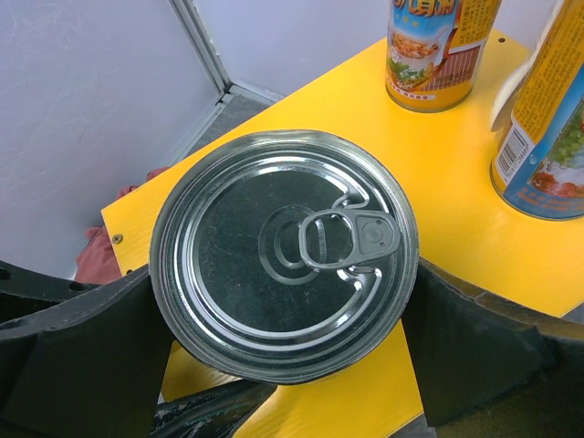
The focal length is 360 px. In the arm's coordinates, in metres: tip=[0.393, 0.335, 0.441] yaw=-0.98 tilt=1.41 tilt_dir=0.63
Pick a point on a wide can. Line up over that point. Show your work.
Wide can: pixel (436, 36)
Going straight down, the gripper lands at: (287, 260)
Error right in the picture ≈ 0.087 m
Error up in the picture ≈ 0.138 m
Picture right, in the arm's axes = (cos(yaw), sin(yaw)) = (cos(-0.98), sin(-0.98)) = (0.557, -0.830)
Picture up, in the arm's axes = (-sin(yaw), cos(yaw)) = (0.830, 0.557)
Move = error right × picture right + error up × picture up = 0.087 × (0.557, -0.830) + 0.138 × (0.830, 0.557) = (0.163, 0.005) m
New position = tip + move = (0.393, 0.335) + (0.163, 0.005) = (0.556, 0.340) m
Distance to move = √(0.163² + 0.005²) = 0.163 m
Lined up before moving (within 0.02 m)? 0.163 ≥ 0.02, so no
